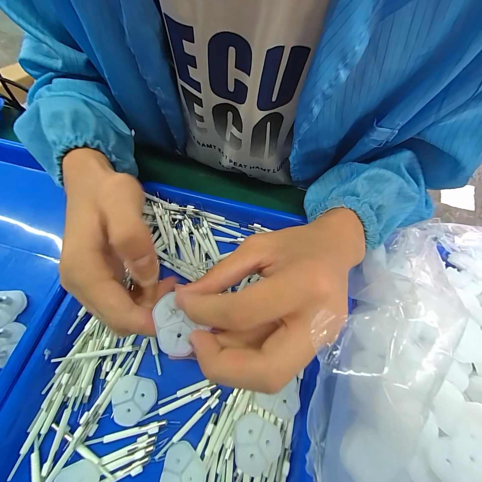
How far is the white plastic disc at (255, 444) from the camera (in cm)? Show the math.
Opposite edges: (255, 412), (255, 477)
Real span ≈ 5.1 cm
Span in the image = 477 − 412 = 65 px
Focal length ≈ 240 px
Depth = focal length × real span / span in the image = 240 × 5.1 / 65 = 18.8 cm
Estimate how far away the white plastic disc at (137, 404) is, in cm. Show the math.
Opposite edges: (131, 375), (131, 426)
Real span ≈ 4.5 cm
Span in the image = 426 − 375 = 51 px
Depth = focal length × real span / span in the image = 240 × 4.5 / 51 = 21.2 cm
